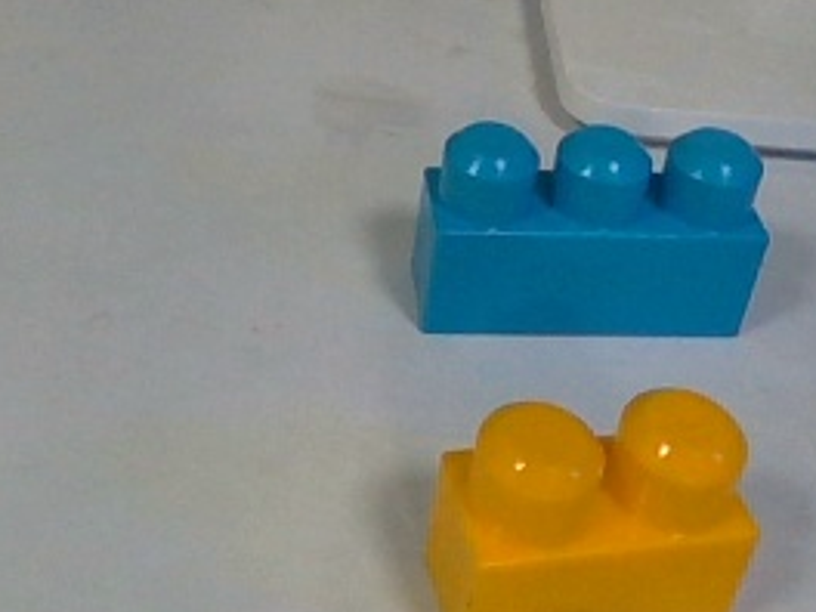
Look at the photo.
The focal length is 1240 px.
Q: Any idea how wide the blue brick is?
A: 2.4 inches
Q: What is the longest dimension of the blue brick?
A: 3.9 inches
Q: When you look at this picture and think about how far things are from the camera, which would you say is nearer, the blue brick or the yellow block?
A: The yellow block
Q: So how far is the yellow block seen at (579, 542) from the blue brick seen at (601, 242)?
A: 4.3 inches
